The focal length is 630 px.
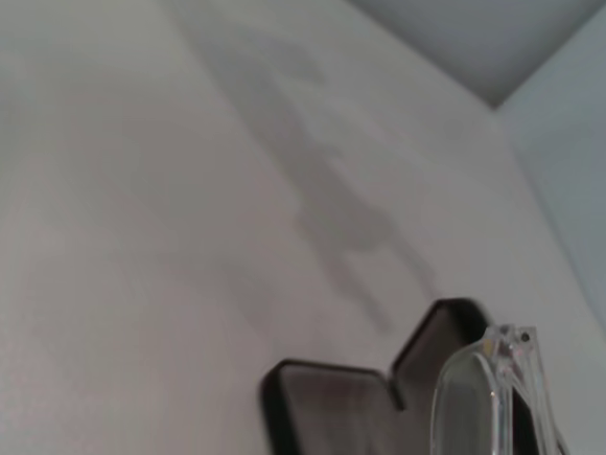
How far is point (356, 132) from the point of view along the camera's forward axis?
0.486 meters

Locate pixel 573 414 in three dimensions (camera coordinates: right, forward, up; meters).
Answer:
(0.185, 0.436, -0.128)

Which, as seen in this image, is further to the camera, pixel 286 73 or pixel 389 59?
pixel 389 59

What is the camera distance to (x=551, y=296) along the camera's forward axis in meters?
0.533

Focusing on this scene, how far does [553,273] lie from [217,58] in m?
0.352

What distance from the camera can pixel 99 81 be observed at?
327 millimetres

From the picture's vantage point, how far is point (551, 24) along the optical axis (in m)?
0.704

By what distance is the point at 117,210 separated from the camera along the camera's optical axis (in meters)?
0.280

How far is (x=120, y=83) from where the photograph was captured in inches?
13.26

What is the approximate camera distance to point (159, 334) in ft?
0.837

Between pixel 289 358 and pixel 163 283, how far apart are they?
0.223 feet

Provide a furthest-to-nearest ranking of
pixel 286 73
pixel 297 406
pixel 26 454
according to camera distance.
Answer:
pixel 286 73
pixel 297 406
pixel 26 454

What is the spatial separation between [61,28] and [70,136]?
0.079 m

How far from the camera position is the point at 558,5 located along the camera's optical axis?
0.690 m

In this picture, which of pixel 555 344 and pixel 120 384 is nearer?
pixel 120 384

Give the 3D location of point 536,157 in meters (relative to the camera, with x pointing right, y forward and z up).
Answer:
(0.245, 0.664, 0.073)

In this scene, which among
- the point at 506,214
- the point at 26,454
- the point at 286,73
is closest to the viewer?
the point at 26,454

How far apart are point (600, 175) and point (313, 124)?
12.27 inches

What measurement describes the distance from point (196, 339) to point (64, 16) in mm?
196

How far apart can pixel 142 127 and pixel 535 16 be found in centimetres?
53.4

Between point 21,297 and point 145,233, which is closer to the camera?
point 21,297

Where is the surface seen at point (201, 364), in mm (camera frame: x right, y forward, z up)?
(-41, 259, -56)

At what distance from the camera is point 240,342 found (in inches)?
10.99
